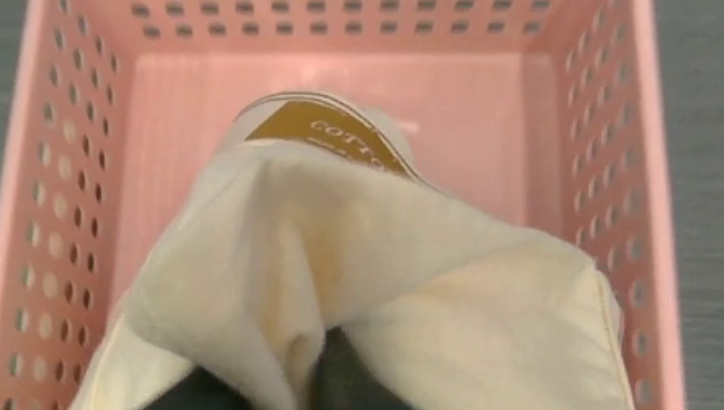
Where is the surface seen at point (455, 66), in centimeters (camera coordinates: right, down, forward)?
(4.0, -6.1, 32.1)

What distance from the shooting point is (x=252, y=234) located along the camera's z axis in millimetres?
106

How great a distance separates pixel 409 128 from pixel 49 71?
148 mm

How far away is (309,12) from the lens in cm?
29.4

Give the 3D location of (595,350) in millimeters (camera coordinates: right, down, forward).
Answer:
(44, 28, 138)

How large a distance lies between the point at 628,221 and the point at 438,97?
0.112 meters

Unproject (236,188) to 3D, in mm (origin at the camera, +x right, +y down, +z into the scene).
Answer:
(-19, -2, 107)

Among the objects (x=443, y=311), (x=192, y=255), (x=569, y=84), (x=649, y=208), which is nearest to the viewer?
(x=192, y=255)

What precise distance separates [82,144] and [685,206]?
247 millimetres

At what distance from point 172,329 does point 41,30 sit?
18.8 centimetres

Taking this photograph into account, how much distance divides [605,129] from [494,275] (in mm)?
140

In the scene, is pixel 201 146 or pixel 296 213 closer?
pixel 296 213

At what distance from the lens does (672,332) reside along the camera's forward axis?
207 mm

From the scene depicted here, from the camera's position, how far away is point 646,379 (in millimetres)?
213

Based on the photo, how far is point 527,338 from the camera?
0.134 meters

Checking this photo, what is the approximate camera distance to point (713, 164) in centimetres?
31.1

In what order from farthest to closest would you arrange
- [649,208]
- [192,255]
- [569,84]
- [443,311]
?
1. [569,84]
2. [649,208]
3. [443,311]
4. [192,255]

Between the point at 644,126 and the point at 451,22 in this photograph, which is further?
the point at 451,22

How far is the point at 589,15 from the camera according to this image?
0.912 ft

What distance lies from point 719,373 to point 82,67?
27.7 centimetres

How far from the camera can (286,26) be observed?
30.3 centimetres

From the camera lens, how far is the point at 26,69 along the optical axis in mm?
236

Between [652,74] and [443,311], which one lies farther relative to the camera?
[652,74]
